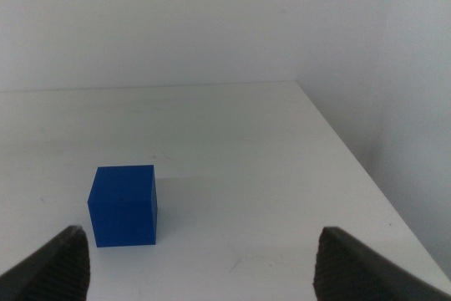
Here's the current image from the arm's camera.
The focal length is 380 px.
Ignoring sideways offset, the blue cube located at 121,203 is ahead of the fingertips along the tool axis by 16.3 cm.
The blue cube located at 121,203 lies to the gripper's left.
